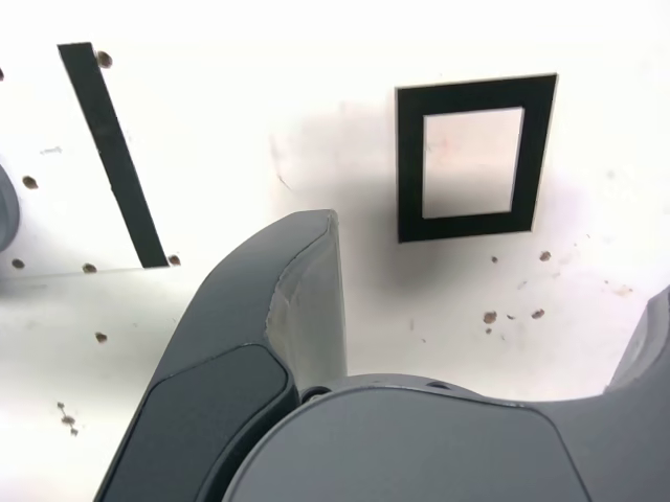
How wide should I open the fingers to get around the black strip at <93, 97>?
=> 20mm
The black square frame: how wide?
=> 96mm
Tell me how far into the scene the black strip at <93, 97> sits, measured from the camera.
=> 243mm
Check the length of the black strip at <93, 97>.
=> 147mm
